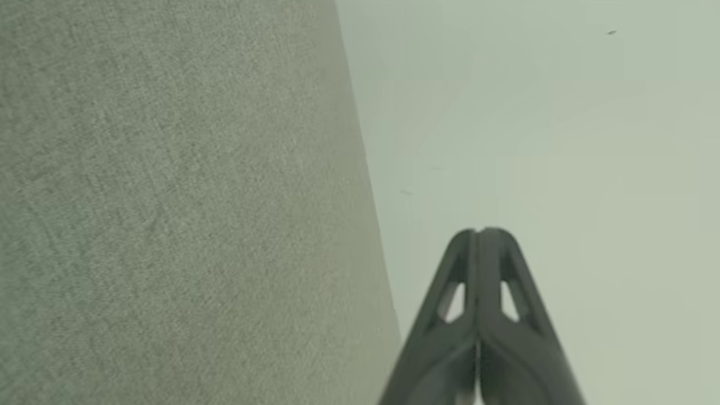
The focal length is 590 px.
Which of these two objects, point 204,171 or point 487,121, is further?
point 487,121

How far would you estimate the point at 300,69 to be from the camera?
0.36m

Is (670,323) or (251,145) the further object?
(670,323)

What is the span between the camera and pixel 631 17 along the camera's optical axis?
560 mm

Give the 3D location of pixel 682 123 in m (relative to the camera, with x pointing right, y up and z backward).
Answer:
(0.351, 0.089, -0.582)

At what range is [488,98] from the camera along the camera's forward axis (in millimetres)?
627

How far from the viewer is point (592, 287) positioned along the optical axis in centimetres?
68.7

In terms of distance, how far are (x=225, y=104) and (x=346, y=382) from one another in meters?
0.22

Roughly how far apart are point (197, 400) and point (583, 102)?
0.51 metres

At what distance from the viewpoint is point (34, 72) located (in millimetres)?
182

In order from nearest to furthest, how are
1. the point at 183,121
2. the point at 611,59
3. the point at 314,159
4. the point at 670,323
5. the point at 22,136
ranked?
the point at 22,136 → the point at 183,121 → the point at 314,159 → the point at 611,59 → the point at 670,323

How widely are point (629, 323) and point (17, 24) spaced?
27.83 inches

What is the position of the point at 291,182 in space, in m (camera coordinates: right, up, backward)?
(-0.036, 0.011, -0.335)

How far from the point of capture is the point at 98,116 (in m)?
0.20

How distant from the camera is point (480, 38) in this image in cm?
60.4

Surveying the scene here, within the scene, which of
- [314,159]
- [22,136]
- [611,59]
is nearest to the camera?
[22,136]

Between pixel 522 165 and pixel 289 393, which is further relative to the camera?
pixel 522 165

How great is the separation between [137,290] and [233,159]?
8.2 cm

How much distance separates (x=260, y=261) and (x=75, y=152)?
11.5 centimetres

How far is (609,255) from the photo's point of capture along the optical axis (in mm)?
664

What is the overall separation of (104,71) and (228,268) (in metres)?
0.10

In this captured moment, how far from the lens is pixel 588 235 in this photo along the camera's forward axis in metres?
0.66

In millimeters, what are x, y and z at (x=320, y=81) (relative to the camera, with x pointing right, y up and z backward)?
(-24, 80, -398)
